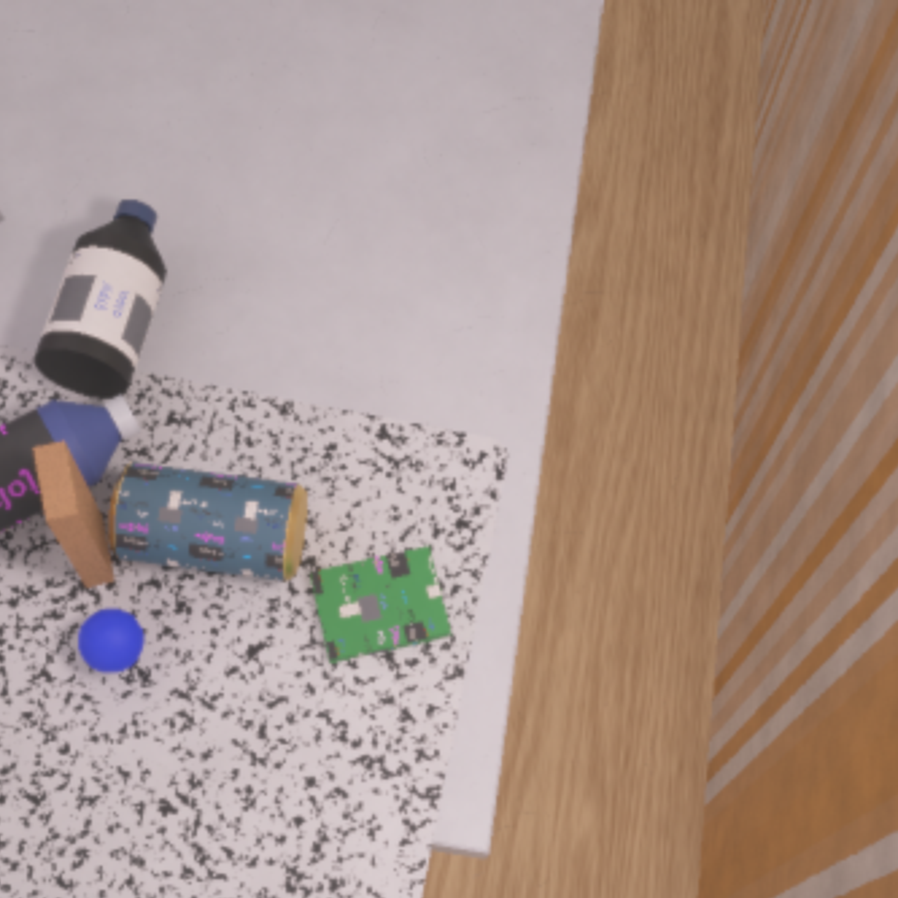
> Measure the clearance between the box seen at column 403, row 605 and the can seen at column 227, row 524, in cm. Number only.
0.8
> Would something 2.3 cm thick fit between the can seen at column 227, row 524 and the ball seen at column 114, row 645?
yep
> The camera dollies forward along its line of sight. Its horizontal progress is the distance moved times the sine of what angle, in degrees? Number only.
26
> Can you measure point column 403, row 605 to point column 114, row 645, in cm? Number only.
19.1
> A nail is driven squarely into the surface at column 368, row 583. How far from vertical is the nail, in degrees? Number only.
0
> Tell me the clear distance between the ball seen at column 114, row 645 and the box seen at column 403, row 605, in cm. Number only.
11.6
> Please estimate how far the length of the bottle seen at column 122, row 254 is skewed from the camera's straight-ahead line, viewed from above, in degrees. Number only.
7
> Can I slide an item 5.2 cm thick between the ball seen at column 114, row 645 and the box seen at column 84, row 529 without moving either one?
nope
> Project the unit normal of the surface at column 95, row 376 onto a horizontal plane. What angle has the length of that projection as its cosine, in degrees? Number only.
0
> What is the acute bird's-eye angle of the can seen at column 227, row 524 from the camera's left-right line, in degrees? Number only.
7
